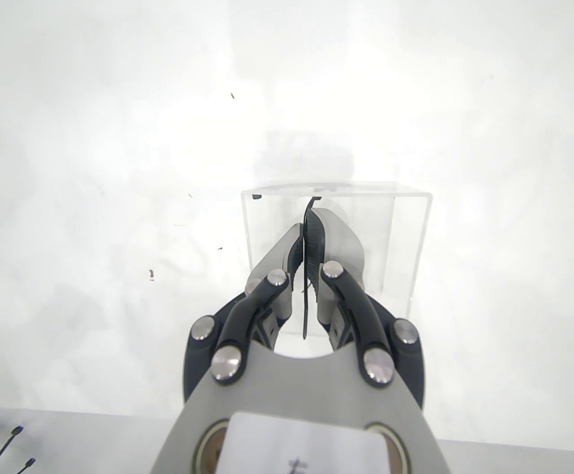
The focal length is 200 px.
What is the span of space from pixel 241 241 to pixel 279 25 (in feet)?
0.45

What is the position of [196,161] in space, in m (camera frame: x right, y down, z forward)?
(-0.076, -0.042, 0.140)

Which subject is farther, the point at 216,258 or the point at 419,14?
the point at 216,258

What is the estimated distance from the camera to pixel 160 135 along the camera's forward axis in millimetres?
137

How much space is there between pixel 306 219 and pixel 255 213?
4.4 cm

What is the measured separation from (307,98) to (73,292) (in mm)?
282

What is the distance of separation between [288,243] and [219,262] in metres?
0.09

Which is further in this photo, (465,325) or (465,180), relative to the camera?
(465,325)

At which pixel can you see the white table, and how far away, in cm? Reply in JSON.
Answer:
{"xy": [111, 134], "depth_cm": 14.1}

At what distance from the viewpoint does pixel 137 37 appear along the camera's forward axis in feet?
0.39

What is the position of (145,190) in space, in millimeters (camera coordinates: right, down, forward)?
(-121, -24, 152)

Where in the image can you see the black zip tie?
[305, 313]

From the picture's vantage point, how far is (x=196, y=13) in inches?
4.42

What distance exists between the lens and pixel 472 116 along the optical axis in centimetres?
11.2

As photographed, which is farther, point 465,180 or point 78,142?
point 78,142

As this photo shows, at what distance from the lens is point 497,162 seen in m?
0.12

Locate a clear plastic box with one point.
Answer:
[405,233]

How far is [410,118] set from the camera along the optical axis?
0.12 metres

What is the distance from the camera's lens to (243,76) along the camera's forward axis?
0.12m

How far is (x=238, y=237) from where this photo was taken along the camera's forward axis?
156 mm
